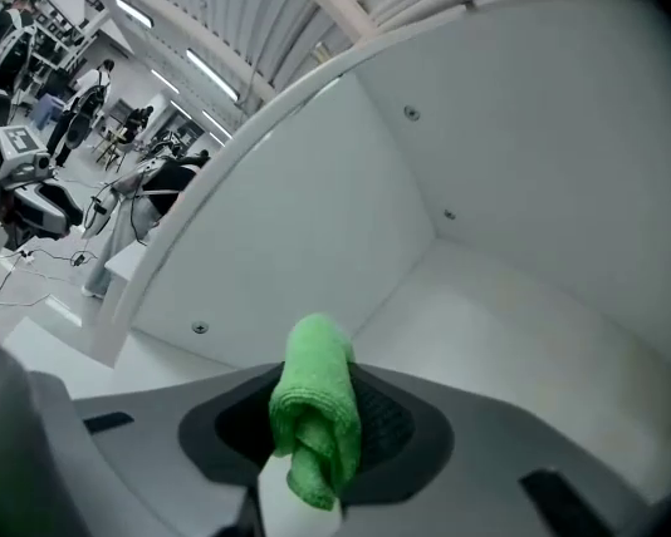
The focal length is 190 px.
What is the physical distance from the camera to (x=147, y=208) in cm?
95.8

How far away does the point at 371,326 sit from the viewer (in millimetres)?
264

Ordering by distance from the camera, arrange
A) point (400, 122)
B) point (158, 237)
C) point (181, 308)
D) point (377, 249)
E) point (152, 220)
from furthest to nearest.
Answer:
point (152, 220)
point (377, 249)
point (400, 122)
point (181, 308)
point (158, 237)

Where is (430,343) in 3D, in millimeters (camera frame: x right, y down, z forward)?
(114, 88, 207)

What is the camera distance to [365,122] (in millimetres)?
152

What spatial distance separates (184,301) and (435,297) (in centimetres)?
27.7

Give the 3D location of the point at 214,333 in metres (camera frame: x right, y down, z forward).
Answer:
(-0.115, 0.062, 0.155)

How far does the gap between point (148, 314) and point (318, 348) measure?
0.150m

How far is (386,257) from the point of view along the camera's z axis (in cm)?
23.6

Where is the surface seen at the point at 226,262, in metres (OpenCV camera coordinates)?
(-0.088, -0.005, 0.140)

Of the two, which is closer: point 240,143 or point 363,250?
point 240,143

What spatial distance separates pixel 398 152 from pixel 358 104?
66mm

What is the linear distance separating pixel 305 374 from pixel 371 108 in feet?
0.709

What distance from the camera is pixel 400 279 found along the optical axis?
0.885 ft

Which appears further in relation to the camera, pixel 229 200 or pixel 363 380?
pixel 229 200

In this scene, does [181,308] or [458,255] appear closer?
[181,308]

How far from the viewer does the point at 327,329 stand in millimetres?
107

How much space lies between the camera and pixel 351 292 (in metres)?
0.229

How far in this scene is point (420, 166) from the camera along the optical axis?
18.6cm

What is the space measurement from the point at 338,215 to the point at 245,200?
8.5 cm

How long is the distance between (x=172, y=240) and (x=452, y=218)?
0.291 meters

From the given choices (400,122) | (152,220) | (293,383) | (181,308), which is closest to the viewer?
(293,383)

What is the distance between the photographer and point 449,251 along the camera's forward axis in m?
0.253
